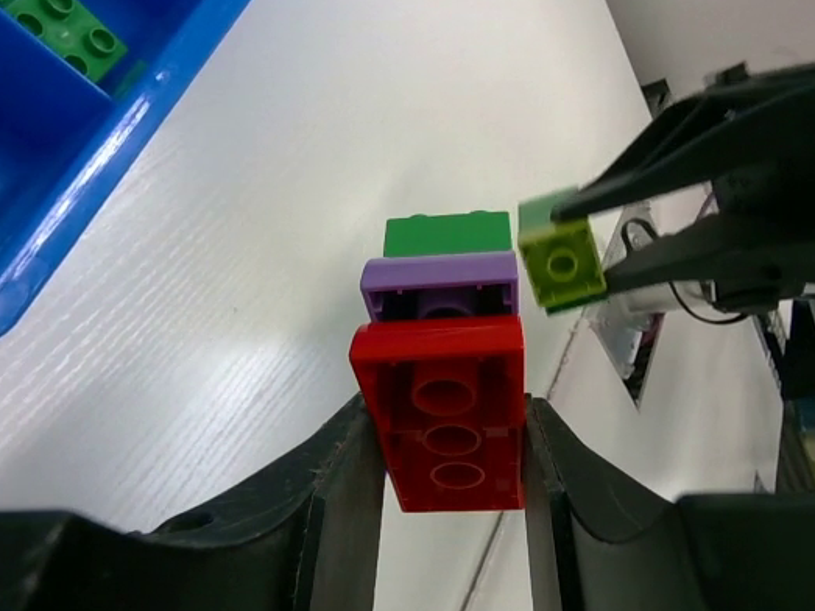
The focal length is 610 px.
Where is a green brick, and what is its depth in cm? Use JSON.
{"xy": [443, 236], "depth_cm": 15.2}
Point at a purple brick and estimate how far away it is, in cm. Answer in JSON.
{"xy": [438, 287], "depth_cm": 12.7}
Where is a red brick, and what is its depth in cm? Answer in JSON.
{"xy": [441, 423], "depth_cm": 13.0}
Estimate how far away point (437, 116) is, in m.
0.408
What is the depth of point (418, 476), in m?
0.147
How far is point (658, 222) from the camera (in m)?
0.693
